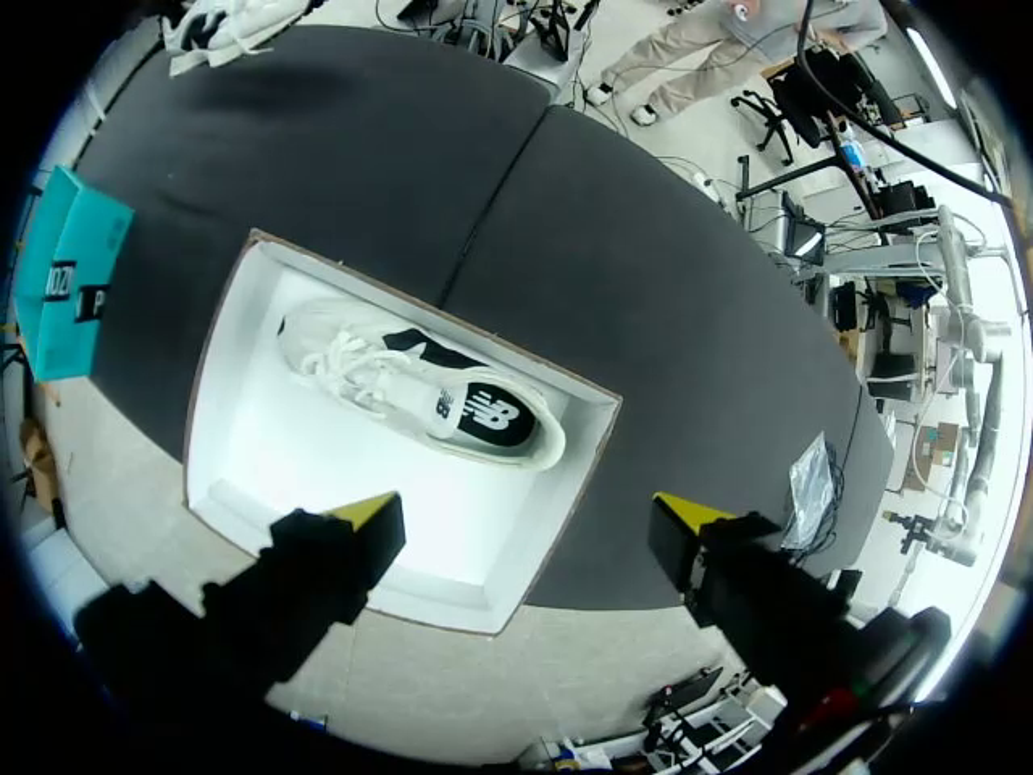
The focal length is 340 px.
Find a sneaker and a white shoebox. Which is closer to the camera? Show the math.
Sneaker: at (367, 356), depth ≈ 25.9 cm
White shoebox: at (275, 448), depth ≈ 30.9 cm
Comparison: 25.9 < 30.9
Answer: sneaker
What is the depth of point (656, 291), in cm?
42.6
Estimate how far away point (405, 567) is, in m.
0.356
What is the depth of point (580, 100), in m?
1.146
